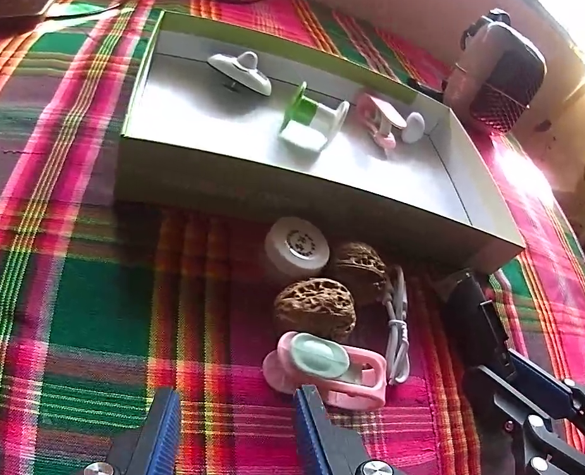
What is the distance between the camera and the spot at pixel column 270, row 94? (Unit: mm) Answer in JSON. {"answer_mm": 256}
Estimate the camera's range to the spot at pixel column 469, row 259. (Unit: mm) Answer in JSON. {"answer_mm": 225}
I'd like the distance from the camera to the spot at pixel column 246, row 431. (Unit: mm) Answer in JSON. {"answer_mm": 123}
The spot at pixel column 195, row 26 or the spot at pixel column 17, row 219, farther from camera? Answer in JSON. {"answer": "spot at pixel column 195, row 26"}
